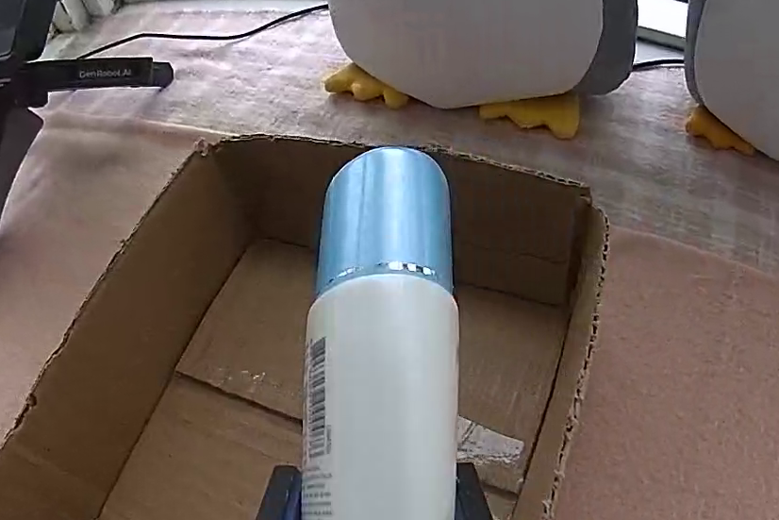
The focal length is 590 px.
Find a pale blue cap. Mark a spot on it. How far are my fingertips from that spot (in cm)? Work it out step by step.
Where the fingertips would meet: pixel (376, 492), depth ≈ 12.9 cm
Pale blue cap: pixel (387, 215), depth ≈ 11.2 cm
Forward = object depth − fingertip depth = 11.2 − 12.9 = -1.7 cm
Right of the fingertips ≈ 0.2 cm
Down from the fingertips ≈ -5.9 cm
Total distance = √(forward² + right² + down²) = √((-1.7)² + 0.2² + (-5.9)²) = 6.1 cm
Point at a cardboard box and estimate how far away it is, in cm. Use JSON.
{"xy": [157, 424], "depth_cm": 23.6}
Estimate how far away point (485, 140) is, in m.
0.30
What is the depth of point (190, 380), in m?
0.24
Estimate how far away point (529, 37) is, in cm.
25.6
